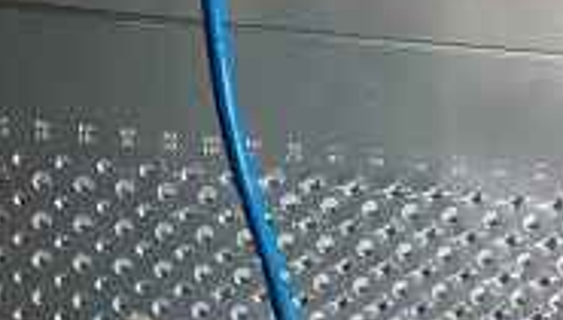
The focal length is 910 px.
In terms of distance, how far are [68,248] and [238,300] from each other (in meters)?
0.088

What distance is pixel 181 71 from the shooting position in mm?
433

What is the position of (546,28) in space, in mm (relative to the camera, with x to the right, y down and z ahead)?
(121, -60, 426)

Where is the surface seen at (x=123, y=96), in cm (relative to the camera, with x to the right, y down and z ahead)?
(-7.4, -3.0, 43.6)

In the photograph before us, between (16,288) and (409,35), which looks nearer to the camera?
(409,35)

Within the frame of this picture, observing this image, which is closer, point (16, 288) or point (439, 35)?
point (439, 35)

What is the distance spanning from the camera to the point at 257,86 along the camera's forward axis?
17.08 inches

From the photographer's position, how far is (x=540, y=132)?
43.7 centimetres

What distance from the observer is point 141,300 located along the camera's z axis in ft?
1.500

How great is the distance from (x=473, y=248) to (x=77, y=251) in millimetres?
196

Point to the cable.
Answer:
(235,138)

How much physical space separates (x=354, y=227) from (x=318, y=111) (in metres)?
0.060

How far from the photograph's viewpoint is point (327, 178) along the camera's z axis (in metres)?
0.443

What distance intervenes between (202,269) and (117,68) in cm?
10.6

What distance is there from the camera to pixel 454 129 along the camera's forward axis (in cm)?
43.7

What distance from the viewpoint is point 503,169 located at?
44.1 cm

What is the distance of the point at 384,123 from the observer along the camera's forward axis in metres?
0.437
